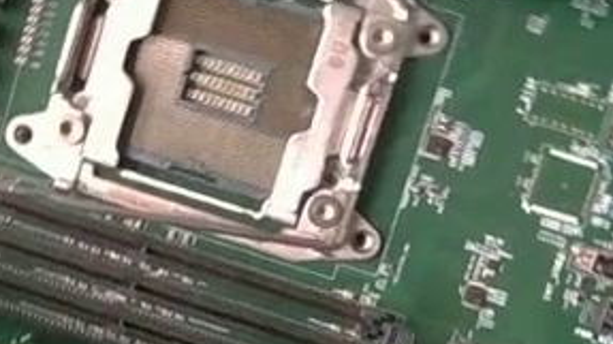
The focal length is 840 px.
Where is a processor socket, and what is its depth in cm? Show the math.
Location: (231, 63)
Opposite edges: (67, 38), (378, 131)
Span in the image = √((378 − 67)² + (131 − 38)²) = 325 px
Physical span ≈ 8.3 cm
Distance from the camera = focal length × physical span ÷ span in the image = 840 × 8.3 ÷ 325 = 21.5 cm
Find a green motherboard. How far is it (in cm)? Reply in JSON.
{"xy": [436, 251], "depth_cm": 22.2}
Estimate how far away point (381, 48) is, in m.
0.21
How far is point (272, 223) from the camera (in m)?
0.22
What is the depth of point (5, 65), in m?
0.23
